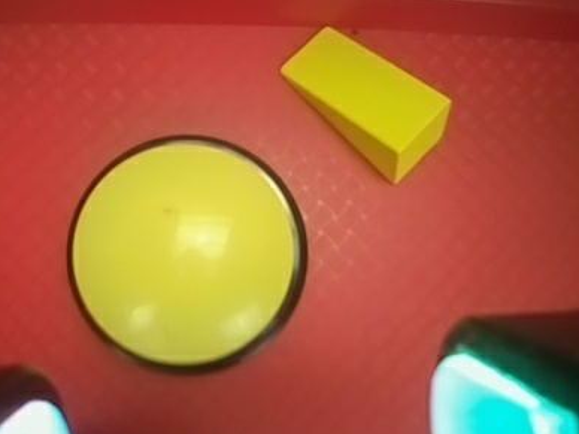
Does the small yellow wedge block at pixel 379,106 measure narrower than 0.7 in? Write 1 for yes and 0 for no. 0
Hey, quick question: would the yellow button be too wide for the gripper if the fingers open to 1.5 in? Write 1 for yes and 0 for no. 1
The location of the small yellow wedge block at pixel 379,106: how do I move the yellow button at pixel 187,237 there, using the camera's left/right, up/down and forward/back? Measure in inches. Right: 2.6 in, up: 1.9 in, forward: 1.1 in
